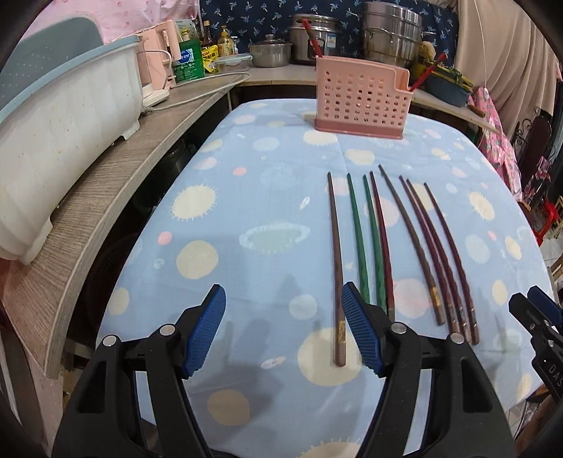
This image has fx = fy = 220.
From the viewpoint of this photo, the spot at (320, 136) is 36.2 centimeters away.
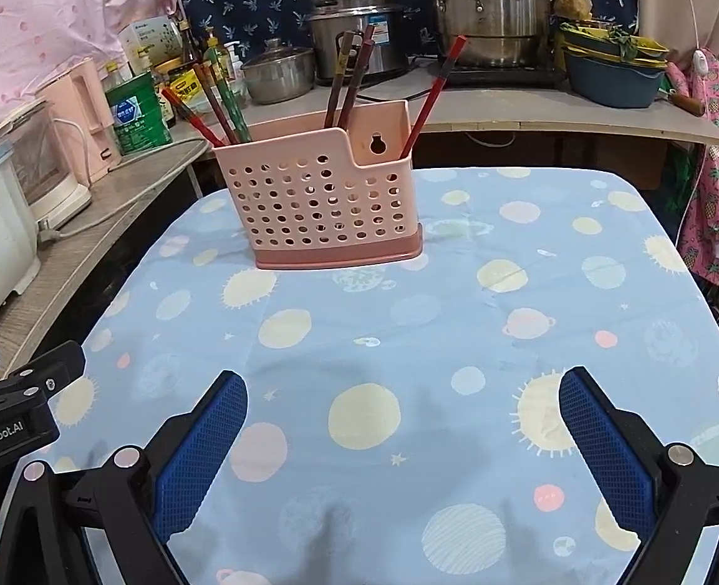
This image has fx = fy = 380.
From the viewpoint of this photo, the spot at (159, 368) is 33.9 centimeters away.
